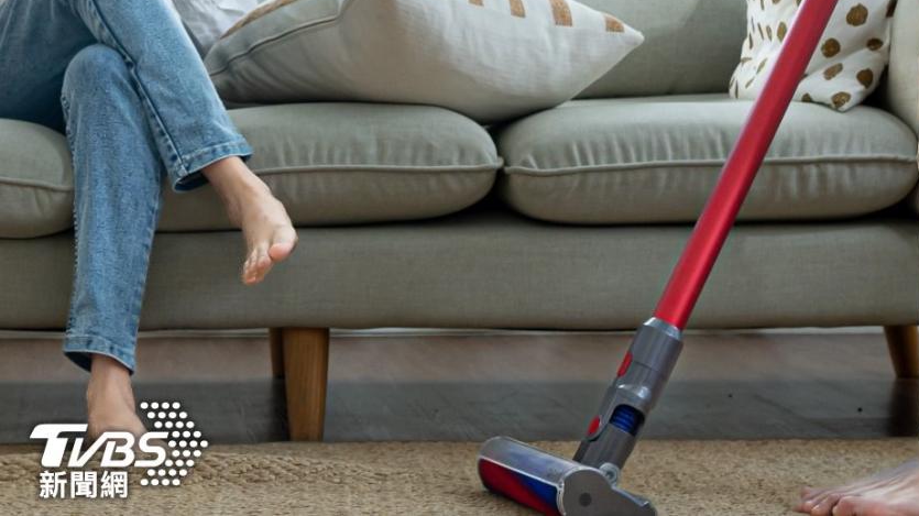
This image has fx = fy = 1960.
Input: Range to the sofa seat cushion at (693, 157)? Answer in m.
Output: Around 2.738 meters
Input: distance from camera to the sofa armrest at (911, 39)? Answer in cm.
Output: Around 288.2 centimeters
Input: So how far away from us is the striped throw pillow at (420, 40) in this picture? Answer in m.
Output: Around 2.704 meters
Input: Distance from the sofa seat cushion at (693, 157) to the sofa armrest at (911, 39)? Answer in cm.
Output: Around 40.5 centimeters
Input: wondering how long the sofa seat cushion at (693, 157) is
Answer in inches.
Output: Around 22.5 inches
